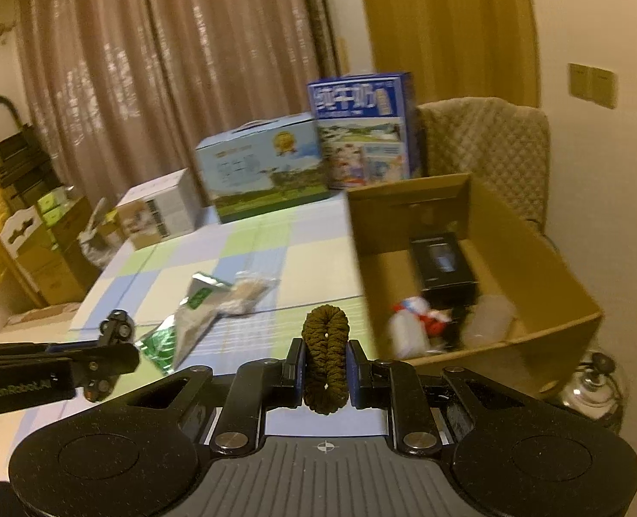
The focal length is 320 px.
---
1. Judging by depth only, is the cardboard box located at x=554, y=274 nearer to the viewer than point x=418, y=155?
Yes.
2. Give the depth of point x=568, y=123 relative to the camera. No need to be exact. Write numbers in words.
Six hundred thirteen millimetres.
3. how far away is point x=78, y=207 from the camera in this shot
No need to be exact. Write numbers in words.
One thousand two hundred millimetres.
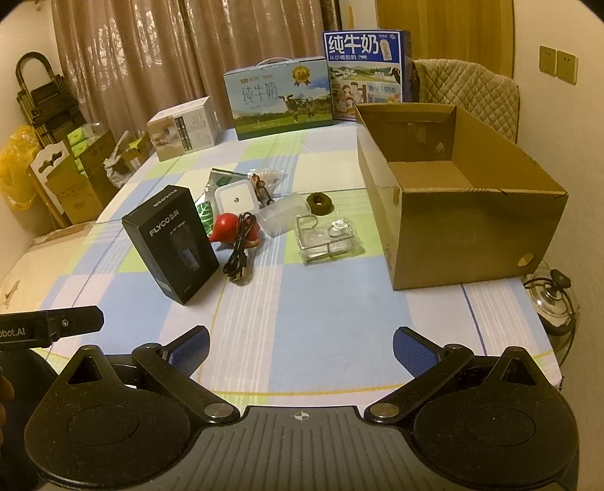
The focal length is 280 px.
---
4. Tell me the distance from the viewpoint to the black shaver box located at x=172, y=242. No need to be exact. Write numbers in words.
Two hundred ninety-nine millimetres.
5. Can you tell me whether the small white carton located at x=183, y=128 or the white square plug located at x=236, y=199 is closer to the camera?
The white square plug.
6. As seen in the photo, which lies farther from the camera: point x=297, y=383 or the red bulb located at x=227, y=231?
The red bulb located at x=227, y=231.
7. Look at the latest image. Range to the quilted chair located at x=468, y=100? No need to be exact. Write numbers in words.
Six hundred sixty-five millimetres.
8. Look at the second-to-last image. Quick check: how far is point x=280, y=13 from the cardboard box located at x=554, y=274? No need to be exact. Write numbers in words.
One thousand five hundred seventy-eight millimetres.
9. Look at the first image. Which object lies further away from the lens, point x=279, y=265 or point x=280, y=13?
Point x=280, y=13.
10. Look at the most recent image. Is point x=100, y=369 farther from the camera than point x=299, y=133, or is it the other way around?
Point x=299, y=133.
